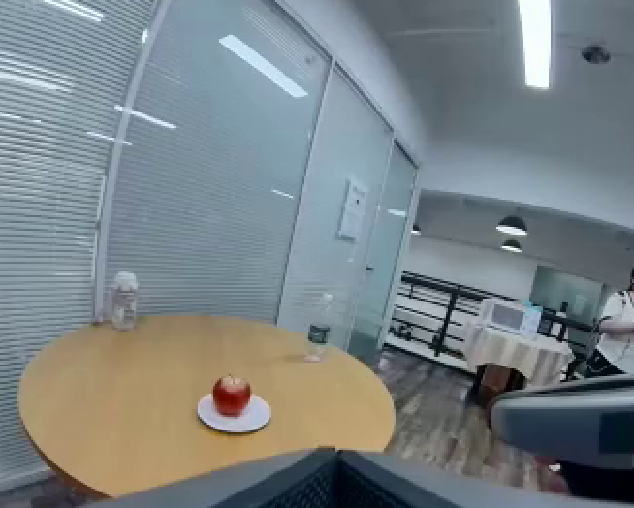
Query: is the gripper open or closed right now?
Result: i can't tell for sure, since only part of the gripper shows at the edge of the photo.
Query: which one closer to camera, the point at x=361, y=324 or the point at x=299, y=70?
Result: point at x=299, y=70
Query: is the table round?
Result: yes, the table has a round top.
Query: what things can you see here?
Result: i can see a round wooden table with a red apple on a white plate and two bottles, plus glass walls with blinds, a microwave on a cloth-covered table, hanging lamps and part of a person.
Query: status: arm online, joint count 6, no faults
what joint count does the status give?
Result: the status gives a joint count of 6.
